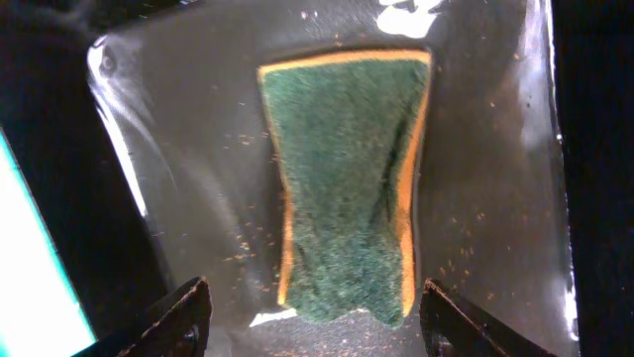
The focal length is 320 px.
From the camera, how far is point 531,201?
12.5 centimetres

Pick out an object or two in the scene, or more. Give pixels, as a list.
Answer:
- sponge [347,179]

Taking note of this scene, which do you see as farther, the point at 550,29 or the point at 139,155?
the point at 139,155

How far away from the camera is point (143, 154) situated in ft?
0.459

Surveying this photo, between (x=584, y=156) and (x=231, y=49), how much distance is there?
5.28 inches

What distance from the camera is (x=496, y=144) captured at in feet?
0.401

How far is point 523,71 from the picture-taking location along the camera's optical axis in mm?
115

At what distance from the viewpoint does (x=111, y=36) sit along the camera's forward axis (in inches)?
5.06

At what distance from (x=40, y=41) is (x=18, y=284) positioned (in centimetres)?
13.1

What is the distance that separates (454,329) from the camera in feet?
0.237

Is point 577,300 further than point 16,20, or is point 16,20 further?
point 577,300

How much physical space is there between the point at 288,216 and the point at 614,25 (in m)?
0.125

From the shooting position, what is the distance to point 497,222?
12.9 cm

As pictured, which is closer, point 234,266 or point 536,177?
point 536,177

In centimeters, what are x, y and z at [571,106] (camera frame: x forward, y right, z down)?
(11.1, 8.9, -2.5)

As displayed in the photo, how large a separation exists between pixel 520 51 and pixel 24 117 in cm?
17.3

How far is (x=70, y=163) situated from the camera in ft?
0.394

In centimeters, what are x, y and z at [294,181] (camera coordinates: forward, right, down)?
(13.5, -0.8, 0.2)
